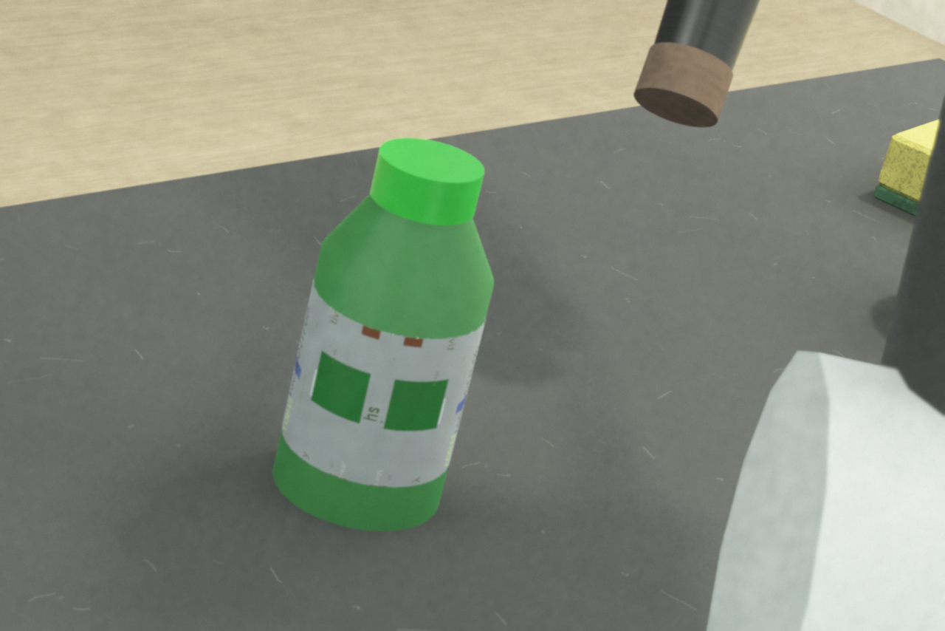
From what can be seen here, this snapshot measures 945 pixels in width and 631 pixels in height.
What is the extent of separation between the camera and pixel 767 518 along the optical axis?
0.404 metres

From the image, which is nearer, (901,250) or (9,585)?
(9,585)

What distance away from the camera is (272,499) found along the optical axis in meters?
0.677

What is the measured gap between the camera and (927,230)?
0.391 metres

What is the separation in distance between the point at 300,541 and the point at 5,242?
19.2cm

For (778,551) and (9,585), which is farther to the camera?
(9,585)

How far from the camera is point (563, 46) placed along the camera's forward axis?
3461mm

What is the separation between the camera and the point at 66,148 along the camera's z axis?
8.870ft

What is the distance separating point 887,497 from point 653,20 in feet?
11.038

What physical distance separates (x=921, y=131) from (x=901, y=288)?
644 mm

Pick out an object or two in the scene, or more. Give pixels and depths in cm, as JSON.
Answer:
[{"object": "bottle", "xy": [388, 344], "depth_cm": 64.7}]

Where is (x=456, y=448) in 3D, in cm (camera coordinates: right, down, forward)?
(-0.5, 4.2, 73.0)

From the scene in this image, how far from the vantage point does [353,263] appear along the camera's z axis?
64.6cm

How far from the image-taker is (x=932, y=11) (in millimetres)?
3943

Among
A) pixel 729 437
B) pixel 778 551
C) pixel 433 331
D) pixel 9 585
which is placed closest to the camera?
pixel 778 551

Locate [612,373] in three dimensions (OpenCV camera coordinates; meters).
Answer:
(0.048, 0.020, 0.804)

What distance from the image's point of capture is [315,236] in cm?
85.3

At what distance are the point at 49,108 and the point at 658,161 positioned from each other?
1898mm
